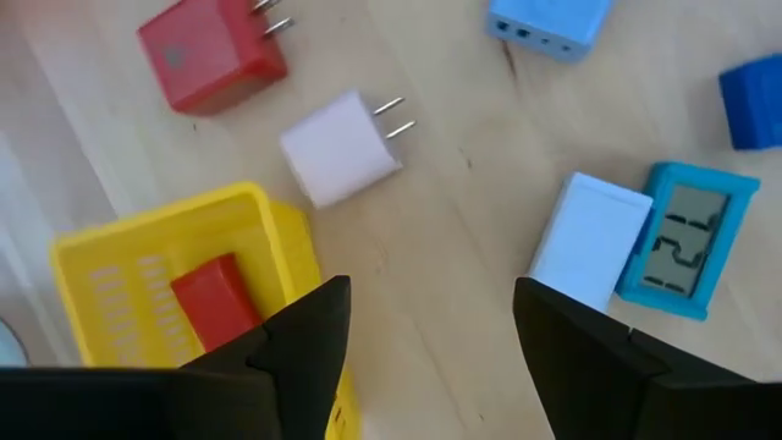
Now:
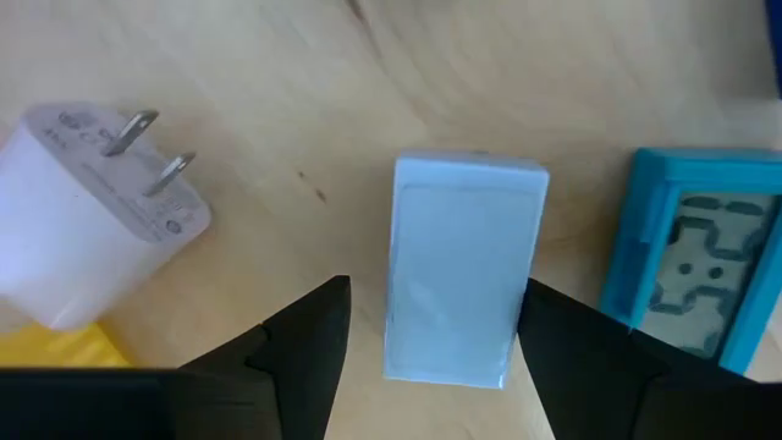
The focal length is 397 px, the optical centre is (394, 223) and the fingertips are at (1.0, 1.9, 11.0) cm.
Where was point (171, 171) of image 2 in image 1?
[403, 129]
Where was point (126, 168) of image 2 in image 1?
[379, 123]
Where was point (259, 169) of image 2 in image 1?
[437, 143]
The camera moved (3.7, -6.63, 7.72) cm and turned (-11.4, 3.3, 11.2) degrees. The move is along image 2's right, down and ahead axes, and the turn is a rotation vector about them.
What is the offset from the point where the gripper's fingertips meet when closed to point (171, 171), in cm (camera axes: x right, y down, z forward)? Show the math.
Same point in image 1: (403, 129)
Lens distortion: small
Without the rotation = (403, 129) rotated by (11.4, -3.3, -11.2) degrees = (352, 43)
Shift in x = 352 - 171 = 181 px
Pixels from centre = 352 - 394 = -42 px
Depth = (focal length * move right - pixels from centre * move ahead) / shift = (397 * 3.7 - (-42) * 7.72) / 181 = (1468.9 - (-324.24)) / 181 = 1793.14 / 181 = 9.9 cm
Right of the camera = (x - centre x) * depth / focal length = (171 - 394) * 9.9 / 397 = -5.6 cm
Down from the camera = (y - centre y) * depth / focal length = (171 - 223) * 9.9 / 397 = -1.3 cm
Offset = (right, down, depth) - fingertips = (-5.6, -1.3, 9.9) - (1.0, 1.9, 11.0) = (-6.6, -3.2, -1.1) cm
If I closed now, would that point be between the fingertips? no
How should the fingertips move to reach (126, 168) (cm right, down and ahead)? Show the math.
Same point in image 1: (379, 123)
Lens distortion: small
Without the rotation = (379, 123) rotated by (11.4, -3.3, -11.2) degrees = (325, 41)
Shift in x = 325 - 126 = 199 px
Pixels from centre = 325 - 394 = -69 px
Depth = (focal length * move right - pixels from centre * move ahead) / shift = (397 * 3.7 - (-69) * 7.72) / 199 = (1468.9 - (-532.68)) / 199 = 2001.58 / 199 = 10.1 cm
Right of the camera = (x - centre x) * depth / focal length = (126 - 394) * 10.1 / 397 = -6.8 cm
Down from the camera = (y - centre y) * depth / focal length = (168 - 223) * 10.1 / 397 = -1.4 cm
Offset = (right, down, depth) - fingertips = (-6.8, -1.4, 10.1) - (1.0, 1.9, 11.0) = (-7.8, -3.3, -0.9) cm
If I closed now, would that point be between the fingertips? no
